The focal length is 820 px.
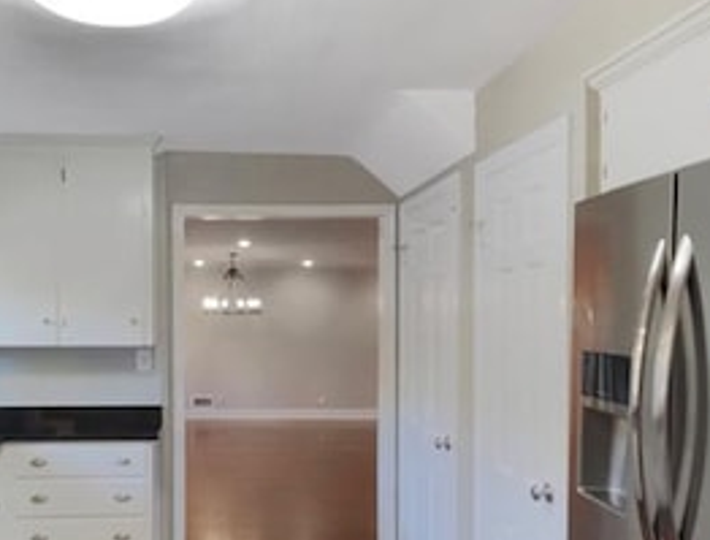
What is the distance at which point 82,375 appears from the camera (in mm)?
4213

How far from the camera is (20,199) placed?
4.01m

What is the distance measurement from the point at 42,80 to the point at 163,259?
1.44 m

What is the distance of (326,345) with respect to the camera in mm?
12727

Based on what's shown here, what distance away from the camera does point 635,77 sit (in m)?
2.43

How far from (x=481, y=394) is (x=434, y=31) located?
1396 millimetres

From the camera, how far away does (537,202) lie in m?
2.96

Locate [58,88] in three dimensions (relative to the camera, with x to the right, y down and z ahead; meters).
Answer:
(-1.19, -0.71, 3.27)

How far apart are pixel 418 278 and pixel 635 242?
2521 millimetres

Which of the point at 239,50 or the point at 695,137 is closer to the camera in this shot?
the point at 695,137

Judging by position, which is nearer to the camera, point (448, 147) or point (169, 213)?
point (448, 147)

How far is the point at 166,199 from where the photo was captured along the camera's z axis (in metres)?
4.51

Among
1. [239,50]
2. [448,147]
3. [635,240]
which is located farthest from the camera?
[448,147]

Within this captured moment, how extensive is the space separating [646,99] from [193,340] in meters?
10.8

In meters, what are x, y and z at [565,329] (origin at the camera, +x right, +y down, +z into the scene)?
(0.64, 0.21, 2.70)

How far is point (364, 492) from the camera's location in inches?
277

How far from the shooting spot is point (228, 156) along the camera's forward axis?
4.62 meters

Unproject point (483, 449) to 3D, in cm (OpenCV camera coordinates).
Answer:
(50, 73, 335)

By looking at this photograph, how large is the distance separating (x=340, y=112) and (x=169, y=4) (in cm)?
168

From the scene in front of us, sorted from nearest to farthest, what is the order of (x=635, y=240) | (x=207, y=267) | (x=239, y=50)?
(x=635, y=240), (x=239, y=50), (x=207, y=267)

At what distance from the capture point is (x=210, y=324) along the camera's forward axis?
1252 cm

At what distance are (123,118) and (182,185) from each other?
0.79 m

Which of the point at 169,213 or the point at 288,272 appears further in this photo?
the point at 288,272
